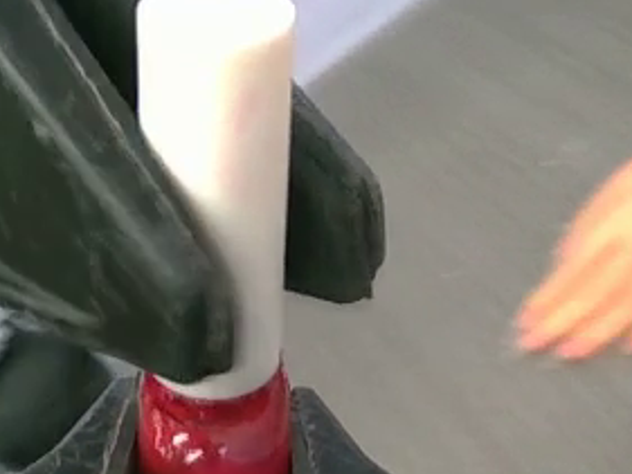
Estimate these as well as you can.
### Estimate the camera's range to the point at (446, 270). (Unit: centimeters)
The point at (446, 270) sits about 57.4 cm away.

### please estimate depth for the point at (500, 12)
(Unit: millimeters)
Its depth is about 723 mm.

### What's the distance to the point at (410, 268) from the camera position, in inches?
23.2 in from the camera.

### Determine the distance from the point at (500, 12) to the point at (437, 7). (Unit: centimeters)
My estimate is 6.3 cm.

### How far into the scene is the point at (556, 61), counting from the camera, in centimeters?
Maybe 65.7 cm.

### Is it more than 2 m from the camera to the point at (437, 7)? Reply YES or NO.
NO

